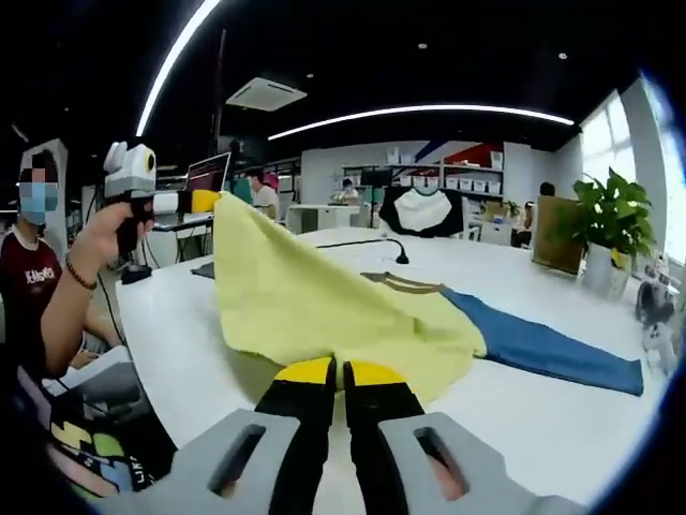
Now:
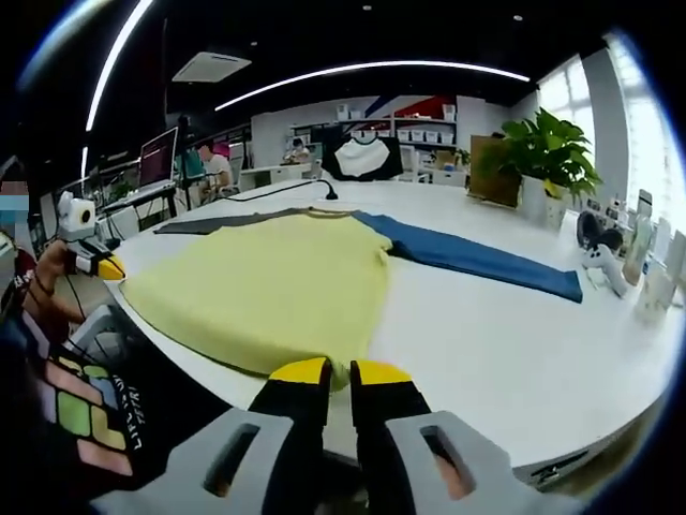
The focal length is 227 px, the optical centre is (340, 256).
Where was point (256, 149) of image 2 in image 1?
[305, 185]
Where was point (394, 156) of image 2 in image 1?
[456, 211]
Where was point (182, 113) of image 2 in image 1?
[235, 138]
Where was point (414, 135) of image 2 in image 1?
[462, 184]
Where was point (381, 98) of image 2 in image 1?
[431, 143]
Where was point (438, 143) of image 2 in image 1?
[486, 192]
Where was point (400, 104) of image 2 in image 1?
[449, 150]
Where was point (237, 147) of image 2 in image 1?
[286, 180]
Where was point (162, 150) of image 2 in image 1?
[212, 174]
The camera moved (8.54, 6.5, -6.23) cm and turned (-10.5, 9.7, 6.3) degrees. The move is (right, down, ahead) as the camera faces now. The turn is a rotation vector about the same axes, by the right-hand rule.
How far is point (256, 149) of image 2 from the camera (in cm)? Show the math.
In image 1: (305, 185)
Lens distortion: too large to triangulate
Estimated depth ≈ 612.0 cm
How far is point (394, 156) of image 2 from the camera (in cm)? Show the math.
In image 1: (456, 211)
Lens distortion: too large to triangulate
Estimated depth ≈ 113.6 cm
